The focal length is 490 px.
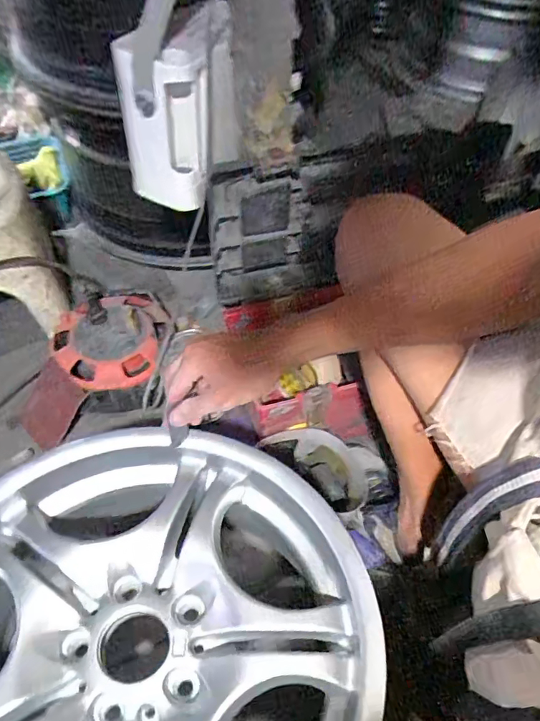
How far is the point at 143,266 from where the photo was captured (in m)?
1.021

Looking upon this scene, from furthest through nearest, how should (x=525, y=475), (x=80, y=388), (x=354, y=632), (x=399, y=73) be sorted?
(x=399, y=73)
(x=80, y=388)
(x=354, y=632)
(x=525, y=475)

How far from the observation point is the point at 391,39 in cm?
84.1

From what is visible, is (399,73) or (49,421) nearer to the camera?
(49,421)

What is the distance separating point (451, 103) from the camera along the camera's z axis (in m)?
1.046

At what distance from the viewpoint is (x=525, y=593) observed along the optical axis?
0.322 meters

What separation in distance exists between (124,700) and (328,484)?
1.327 ft

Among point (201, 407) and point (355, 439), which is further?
point (355, 439)

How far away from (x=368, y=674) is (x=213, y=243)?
0.563 m

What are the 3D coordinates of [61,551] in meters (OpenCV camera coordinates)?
(-0.214, 0.200, 0.471)

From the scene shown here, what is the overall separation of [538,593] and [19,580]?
0.470 meters

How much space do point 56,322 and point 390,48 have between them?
2.193 feet

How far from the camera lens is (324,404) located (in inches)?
27.50

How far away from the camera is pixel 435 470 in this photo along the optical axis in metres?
0.583

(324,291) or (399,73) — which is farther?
(399,73)

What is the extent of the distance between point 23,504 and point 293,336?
0.348 m

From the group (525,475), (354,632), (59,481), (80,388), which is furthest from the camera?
(80,388)

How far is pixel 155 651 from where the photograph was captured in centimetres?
57.7

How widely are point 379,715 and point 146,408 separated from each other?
0.565 metres

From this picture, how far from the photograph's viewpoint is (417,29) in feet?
2.822

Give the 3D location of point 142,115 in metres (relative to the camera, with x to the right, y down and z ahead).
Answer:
(-0.138, -0.248, 0.601)

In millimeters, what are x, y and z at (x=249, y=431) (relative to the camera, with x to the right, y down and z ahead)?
(-33, 122, 759)

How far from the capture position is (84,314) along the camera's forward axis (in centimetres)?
82.4
